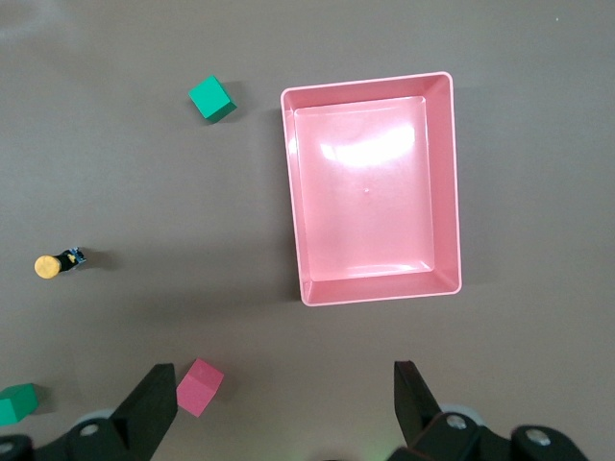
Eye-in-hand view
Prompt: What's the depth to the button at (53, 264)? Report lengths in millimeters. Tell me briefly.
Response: In this image, the depth of the button at (53, 264) is roughly 572mm.

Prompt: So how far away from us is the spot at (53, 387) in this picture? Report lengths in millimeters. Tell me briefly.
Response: The spot at (53, 387) lies at roughly 712mm from the camera.

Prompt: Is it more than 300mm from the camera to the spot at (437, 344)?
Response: Yes

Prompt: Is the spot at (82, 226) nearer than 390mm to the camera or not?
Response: No

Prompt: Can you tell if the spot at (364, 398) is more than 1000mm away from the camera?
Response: No

